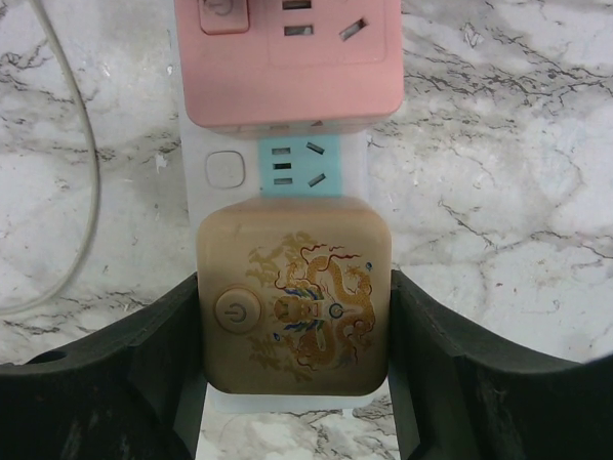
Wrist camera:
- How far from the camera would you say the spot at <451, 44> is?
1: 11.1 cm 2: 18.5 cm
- 2
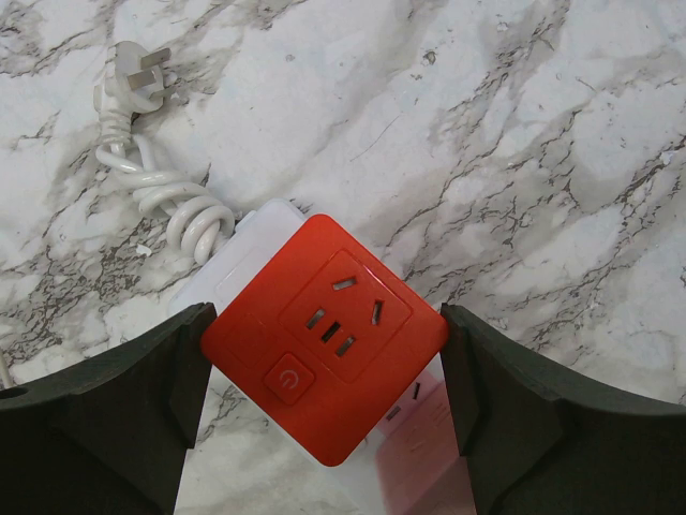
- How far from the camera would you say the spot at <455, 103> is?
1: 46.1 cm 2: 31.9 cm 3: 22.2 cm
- 3
